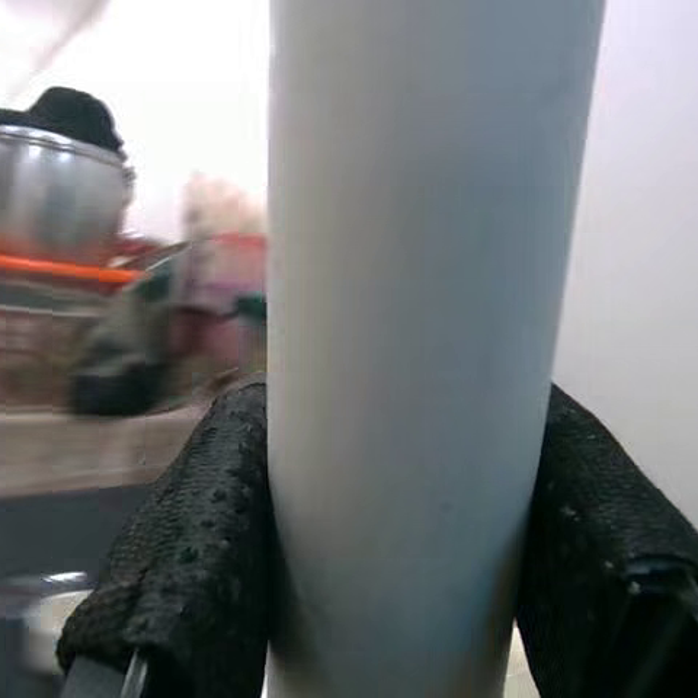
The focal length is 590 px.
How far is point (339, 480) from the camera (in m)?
0.062
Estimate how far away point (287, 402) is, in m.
0.065
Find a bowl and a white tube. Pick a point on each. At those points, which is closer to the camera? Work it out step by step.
Bowl: at (48, 192), depth ~ 95.0 cm
White tube: at (429, 122), depth ~ 5.4 cm
Compare the depths: 5.4 < 95.0
Answer: white tube
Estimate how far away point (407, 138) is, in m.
0.055
